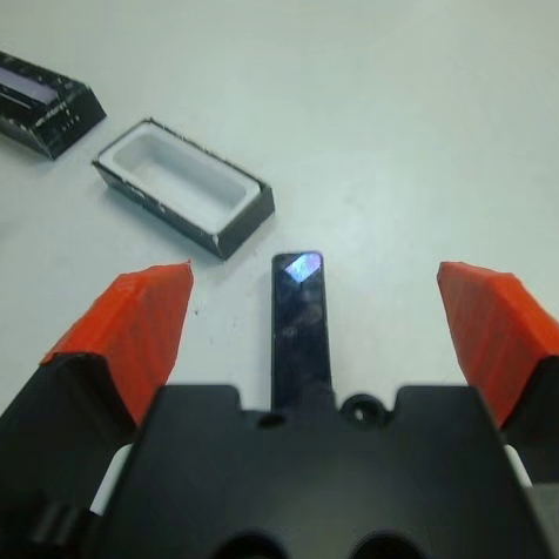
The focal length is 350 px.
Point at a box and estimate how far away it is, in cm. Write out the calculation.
Position in the image: (44, 108)
Edge pixels: (8, 135), (42, 68)
Size in the image = √((42 − 8)² + (135 − 68)²) = 75 px
Physical size ≈ 5.2 cm
Distance = focal length × physical size / size in the image = 350 × 5.2 / 75 = 24.3 cm
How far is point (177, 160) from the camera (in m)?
0.213
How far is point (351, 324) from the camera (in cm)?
17.9
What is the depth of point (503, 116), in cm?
23.2
